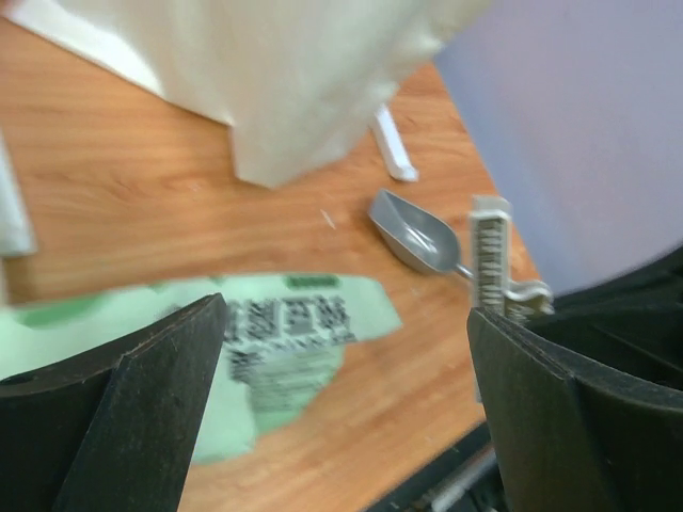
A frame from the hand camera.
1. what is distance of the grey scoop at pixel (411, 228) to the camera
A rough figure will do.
Approximately 557 mm
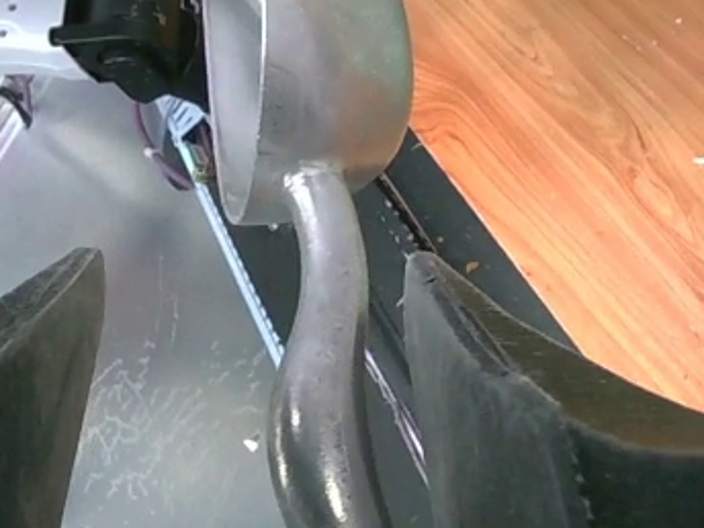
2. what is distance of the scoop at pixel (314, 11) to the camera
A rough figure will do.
Approximately 161 mm
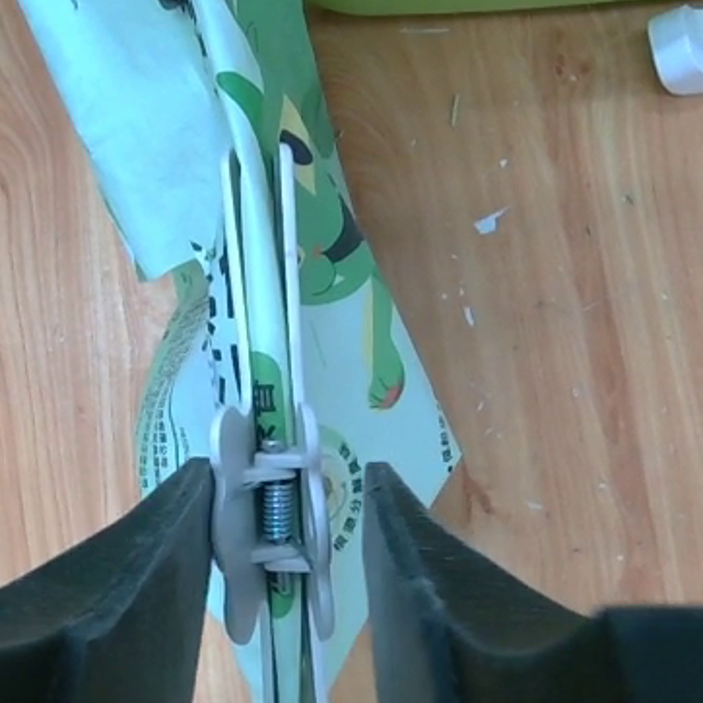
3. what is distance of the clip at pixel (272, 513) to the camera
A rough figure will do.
Approximately 150 mm
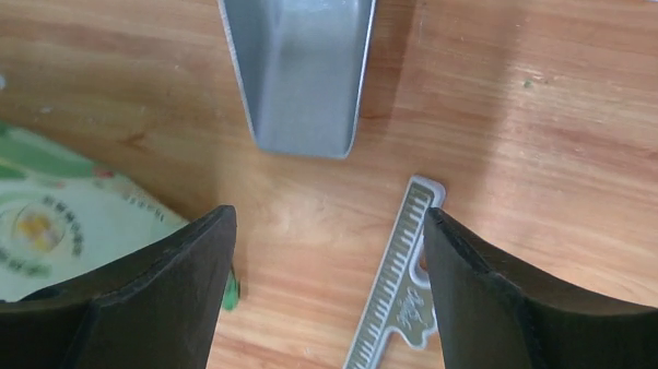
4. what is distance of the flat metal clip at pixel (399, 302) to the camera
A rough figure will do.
Approximately 255 mm
